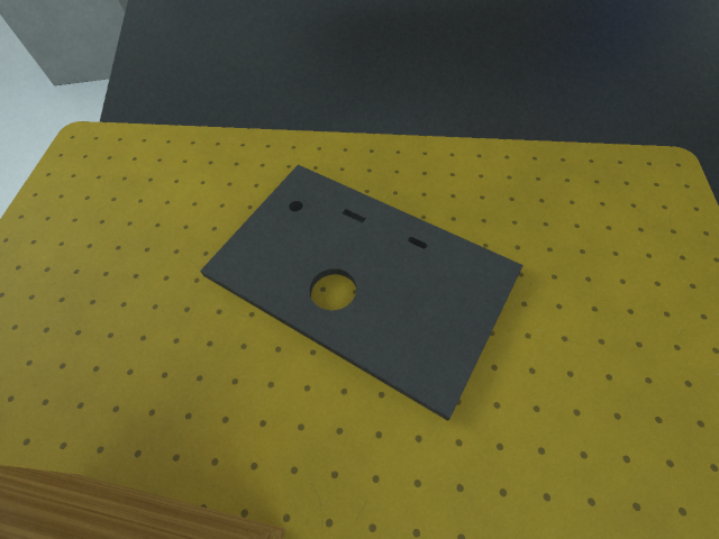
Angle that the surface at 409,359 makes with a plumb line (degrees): 90
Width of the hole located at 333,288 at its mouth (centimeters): 3.4
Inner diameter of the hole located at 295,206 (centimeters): 1.1
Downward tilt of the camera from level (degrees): 59
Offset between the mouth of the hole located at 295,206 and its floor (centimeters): 0.7
